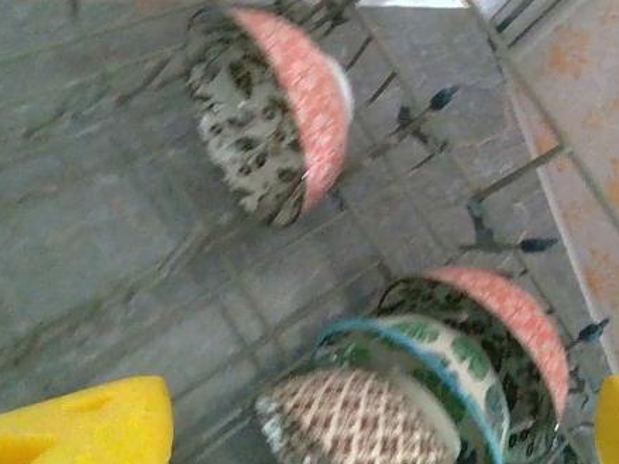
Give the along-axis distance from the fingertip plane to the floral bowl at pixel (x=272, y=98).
25.6 centimetres

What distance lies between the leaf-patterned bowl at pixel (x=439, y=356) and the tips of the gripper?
16.7 centimetres

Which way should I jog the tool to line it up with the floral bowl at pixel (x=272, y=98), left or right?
Left

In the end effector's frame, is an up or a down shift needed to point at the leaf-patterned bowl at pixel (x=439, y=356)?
Down

